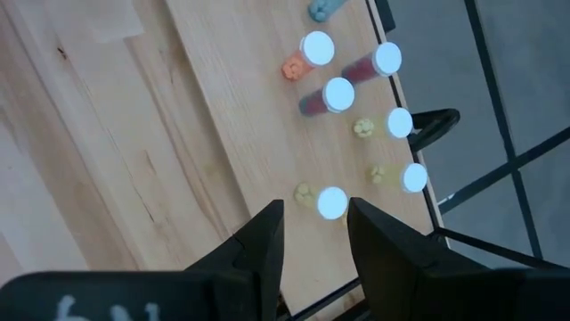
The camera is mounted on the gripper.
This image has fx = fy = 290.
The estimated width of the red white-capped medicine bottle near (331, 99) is 2.3 cm.
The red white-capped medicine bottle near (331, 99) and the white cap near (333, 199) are 7.9 cm apart.
